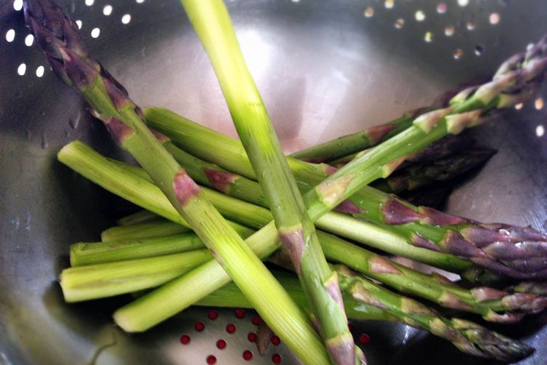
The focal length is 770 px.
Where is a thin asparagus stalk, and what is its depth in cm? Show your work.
Location: (214, 277)
Edges: (127, 318), (540, 65)
Apparent span = √((540 - 127)² + (318 - 65)²) = 484 px
True span ≈ 17.0 cm
Distance from the camera = focal length × true span / apparent span = 770 × 17.0 / 484 = 27.0 cm
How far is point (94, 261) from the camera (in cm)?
28.4
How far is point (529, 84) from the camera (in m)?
0.31
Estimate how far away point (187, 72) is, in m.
0.34
